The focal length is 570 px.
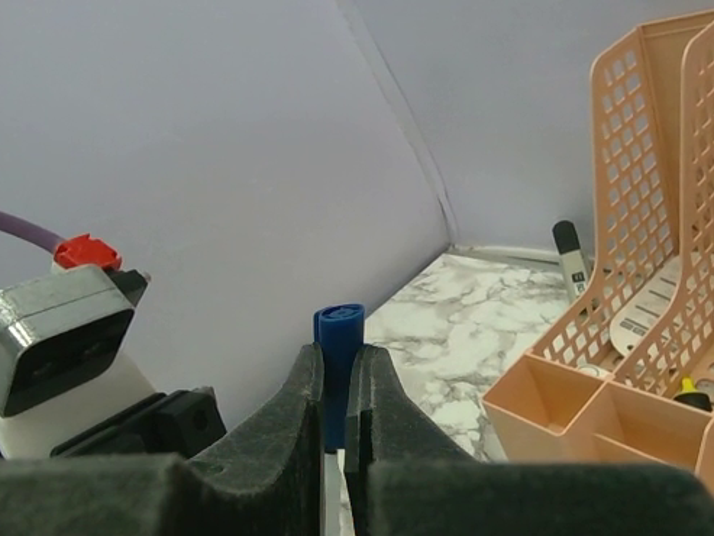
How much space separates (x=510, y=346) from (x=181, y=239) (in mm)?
418

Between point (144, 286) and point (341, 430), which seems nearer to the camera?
point (341, 430)

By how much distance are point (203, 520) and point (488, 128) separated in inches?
29.76

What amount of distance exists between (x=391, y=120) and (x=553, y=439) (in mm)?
571

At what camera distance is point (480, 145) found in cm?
77.5

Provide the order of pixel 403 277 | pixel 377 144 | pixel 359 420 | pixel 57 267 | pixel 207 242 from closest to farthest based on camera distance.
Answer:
pixel 359 420
pixel 57 267
pixel 207 242
pixel 377 144
pixel 403 277

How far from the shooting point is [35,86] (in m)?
0.610

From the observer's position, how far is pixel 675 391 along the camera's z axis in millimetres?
484

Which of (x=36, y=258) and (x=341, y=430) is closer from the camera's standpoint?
(x=341, y=430)

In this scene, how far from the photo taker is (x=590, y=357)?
0.545 metres

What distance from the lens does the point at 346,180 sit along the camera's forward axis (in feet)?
2.725

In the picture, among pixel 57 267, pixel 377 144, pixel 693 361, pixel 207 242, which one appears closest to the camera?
pixel 57 267

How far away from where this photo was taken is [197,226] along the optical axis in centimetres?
72.3

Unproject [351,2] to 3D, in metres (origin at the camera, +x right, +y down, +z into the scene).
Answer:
(-0.008, -0.365, 0.792)

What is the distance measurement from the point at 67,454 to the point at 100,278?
6.0 cm

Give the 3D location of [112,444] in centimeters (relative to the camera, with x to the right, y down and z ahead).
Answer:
(-8.4, 6.0, 19.4)

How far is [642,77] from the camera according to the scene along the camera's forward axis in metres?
0.524

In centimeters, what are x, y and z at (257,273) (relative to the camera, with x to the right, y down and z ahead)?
(-13.4, 0.7, 77.3)

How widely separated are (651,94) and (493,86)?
20.5 centimetres

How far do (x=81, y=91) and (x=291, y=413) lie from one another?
65.0 cm

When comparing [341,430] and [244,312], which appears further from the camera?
[244,312]

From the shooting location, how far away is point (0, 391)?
17.6 centimetres

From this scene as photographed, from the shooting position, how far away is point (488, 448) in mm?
536
